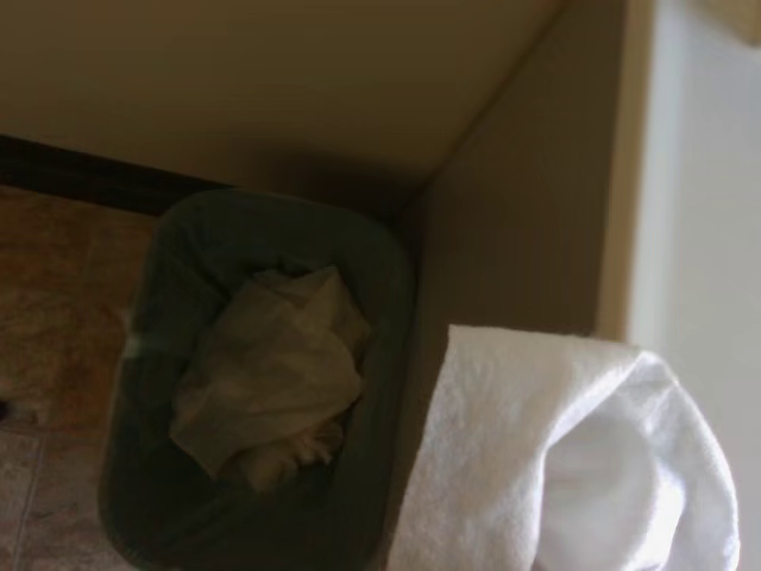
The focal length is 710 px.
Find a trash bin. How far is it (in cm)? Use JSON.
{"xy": [382, 256], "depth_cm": 73.9}
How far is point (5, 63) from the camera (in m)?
0.687
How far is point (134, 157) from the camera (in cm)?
91.1
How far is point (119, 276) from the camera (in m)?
1.046
